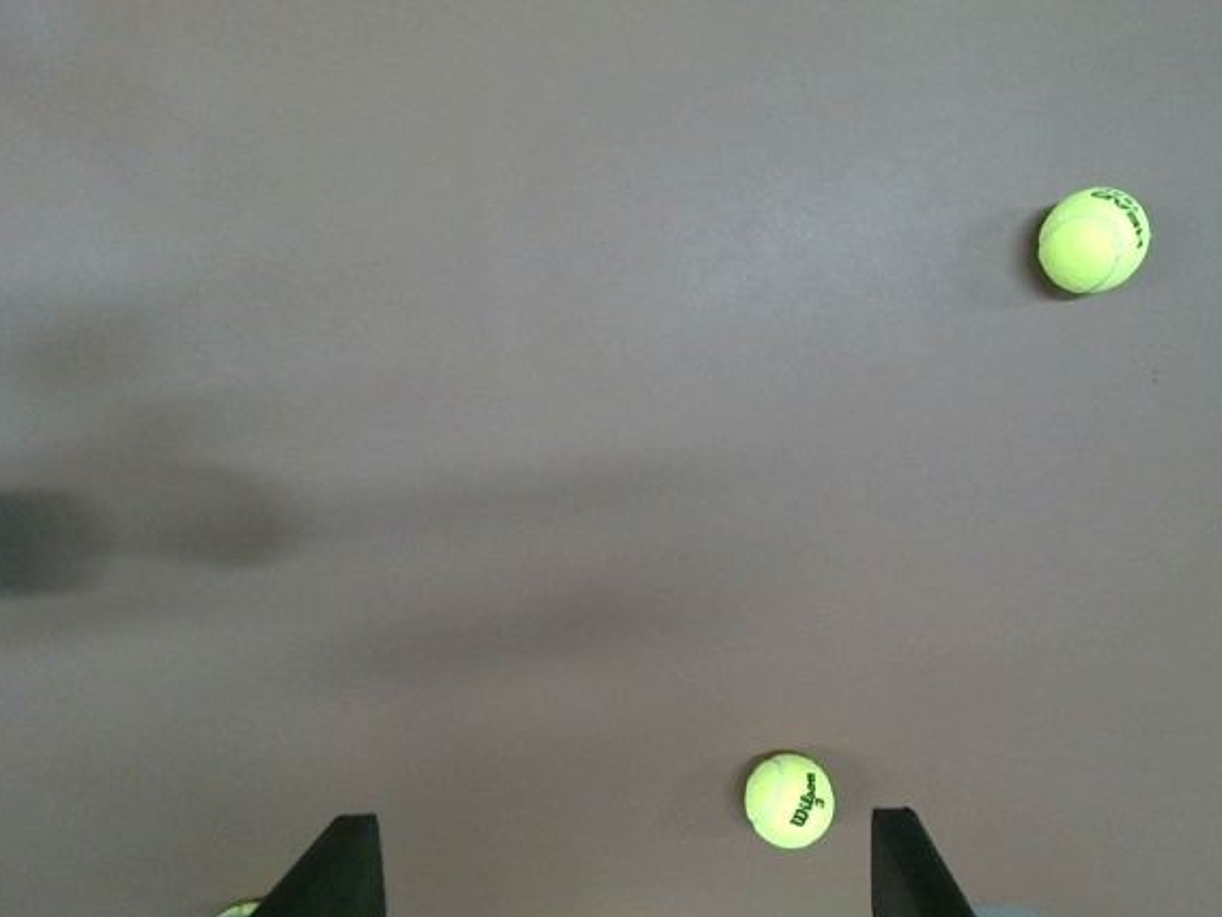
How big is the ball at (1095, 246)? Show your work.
Physical size ≈ 6.5 cm
Edge pixels: (1095, 188), (1095, 291)
Apparent size = 291 - 188 = 103 px
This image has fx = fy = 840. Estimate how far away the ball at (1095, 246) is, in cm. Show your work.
Distance from the camera = focal length · physical size / apparent size = 840 · 6.5 / 103 = 53.0 cm
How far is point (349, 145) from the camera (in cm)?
57.3
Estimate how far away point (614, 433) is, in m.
0.61
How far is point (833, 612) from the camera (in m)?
0.64
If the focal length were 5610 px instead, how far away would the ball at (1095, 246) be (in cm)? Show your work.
Distance from the camera = focal length · physical size / apparent size = 5610 · 6.5 / 103 = 354.0 cm
